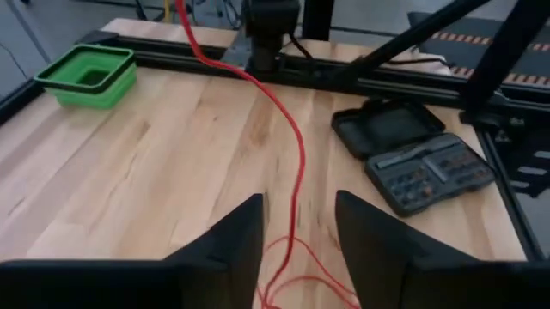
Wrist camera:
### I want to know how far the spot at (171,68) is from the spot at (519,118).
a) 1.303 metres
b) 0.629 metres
b

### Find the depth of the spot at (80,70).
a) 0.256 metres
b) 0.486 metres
b

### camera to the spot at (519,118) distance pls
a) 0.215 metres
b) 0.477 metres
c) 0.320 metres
b

